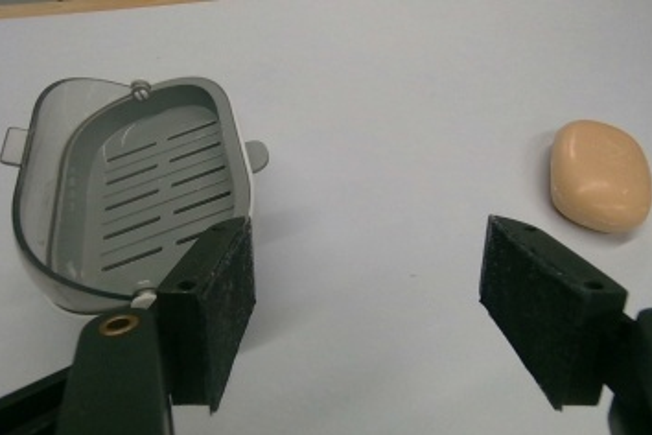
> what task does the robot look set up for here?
putting soap in the dish
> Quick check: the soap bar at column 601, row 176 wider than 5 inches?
no
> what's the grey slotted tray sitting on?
a white surface
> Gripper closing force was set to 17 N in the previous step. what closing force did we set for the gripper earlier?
17 N
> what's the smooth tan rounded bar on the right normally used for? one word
washing
